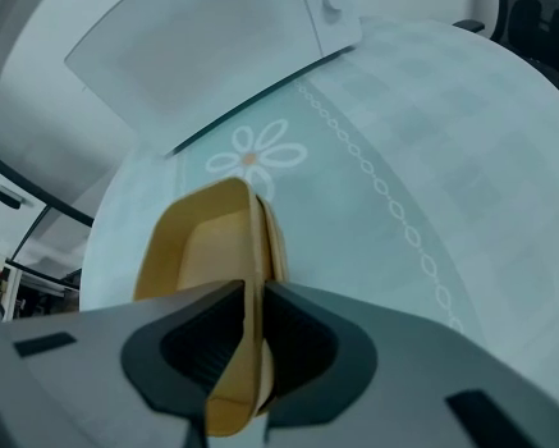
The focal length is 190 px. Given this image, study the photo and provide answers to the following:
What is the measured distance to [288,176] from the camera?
8.66 inches

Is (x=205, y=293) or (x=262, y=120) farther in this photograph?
(x=262, y=120)

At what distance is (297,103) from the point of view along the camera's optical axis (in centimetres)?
26.4

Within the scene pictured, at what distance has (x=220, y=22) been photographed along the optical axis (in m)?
0.17

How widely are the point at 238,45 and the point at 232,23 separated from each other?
3.4cm

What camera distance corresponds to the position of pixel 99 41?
117 millimetres

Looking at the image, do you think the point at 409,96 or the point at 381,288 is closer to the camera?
the point at 381,288

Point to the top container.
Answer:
(206, 278)

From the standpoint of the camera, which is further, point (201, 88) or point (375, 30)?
point (375, 30)

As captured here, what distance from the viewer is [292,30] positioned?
0.686ft

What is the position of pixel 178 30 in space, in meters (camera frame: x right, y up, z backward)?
(-0.130, 0.255, -0.156)

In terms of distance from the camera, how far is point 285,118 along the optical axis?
0.26 m

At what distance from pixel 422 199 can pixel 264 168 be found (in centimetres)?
17.8

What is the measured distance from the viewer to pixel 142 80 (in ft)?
0.63

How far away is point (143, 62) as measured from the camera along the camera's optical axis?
0.17m

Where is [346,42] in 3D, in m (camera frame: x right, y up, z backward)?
(0.131, 0.314, -0.249)

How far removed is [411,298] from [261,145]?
24.3 cm

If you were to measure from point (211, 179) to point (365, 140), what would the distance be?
21.0 centimetres
